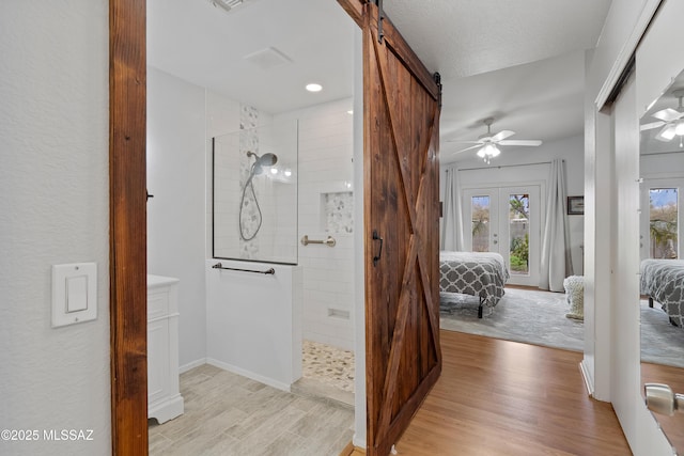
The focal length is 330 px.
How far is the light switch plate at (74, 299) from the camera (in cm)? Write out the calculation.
Edge pixels: (74, 263), (74, 324)
Physical span ≈ 10.9 cm
Span in the image = 324 − 263 = 61 px
Depth = focal length × physical span / span in the image = 330 × 10.9 / 61 = 59.0 cm
